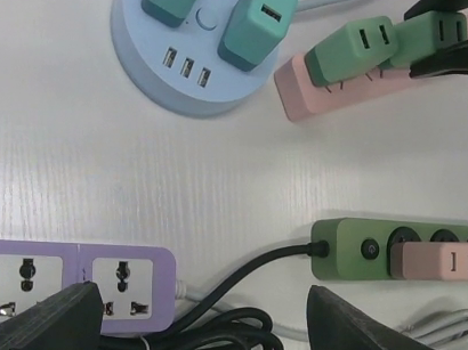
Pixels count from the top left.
Tearing strips off a print of this image starting at its top, which of the green plug at (364, 43) or the pink power strip at (306, 100) is torn away first?
the green plug
After a quarter turn clockwise of the image, which of the green plug at (364, 43) or the pink power strip at (306, 100) lies closer to the right edge?
the green plug
